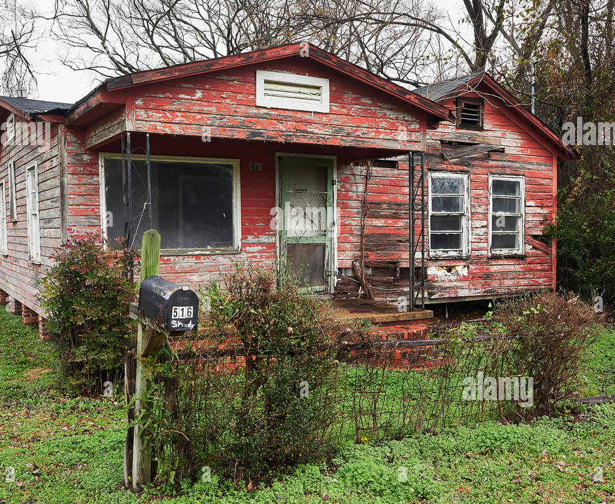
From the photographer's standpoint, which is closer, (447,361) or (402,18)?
(447,361)

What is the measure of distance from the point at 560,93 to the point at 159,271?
11.4 m

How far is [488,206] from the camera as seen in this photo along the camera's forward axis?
1244 centimetres

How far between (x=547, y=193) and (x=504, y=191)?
1323 mm

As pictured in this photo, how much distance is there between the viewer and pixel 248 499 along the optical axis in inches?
162

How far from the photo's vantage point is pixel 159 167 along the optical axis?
29.8ft

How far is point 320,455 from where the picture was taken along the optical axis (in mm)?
4731

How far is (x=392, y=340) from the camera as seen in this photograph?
18.1 feet

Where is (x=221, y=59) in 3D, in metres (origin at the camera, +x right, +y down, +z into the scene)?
(-1.13, -2.55, 7.56)

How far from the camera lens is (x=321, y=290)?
1039cm

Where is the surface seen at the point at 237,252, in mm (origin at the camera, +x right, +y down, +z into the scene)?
(-1147, -2, 9394)

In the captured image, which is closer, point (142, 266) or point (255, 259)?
point (142, 266)

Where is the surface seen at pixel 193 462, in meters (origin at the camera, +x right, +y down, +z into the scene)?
(-0.86, 1.60, 4.36)

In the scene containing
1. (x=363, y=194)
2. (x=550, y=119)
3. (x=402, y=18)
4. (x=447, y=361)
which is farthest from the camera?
(x=402, y=18)

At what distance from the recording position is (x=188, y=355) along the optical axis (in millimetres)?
4315

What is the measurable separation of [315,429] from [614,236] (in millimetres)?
9847

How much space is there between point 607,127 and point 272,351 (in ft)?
40.9

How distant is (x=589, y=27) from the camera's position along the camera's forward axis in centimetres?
1465

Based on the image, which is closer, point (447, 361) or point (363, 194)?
point (447, 361)

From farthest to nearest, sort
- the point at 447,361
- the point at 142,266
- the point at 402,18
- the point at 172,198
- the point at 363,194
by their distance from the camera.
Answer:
1. the point at 402,18
2. the point at 363,194
3. the point at 172,198
4. the point at 447,361
5. the point at 142,266

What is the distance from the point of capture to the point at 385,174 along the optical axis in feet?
37.1

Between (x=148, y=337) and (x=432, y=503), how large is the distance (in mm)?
2367

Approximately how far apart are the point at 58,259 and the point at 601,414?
640 cm
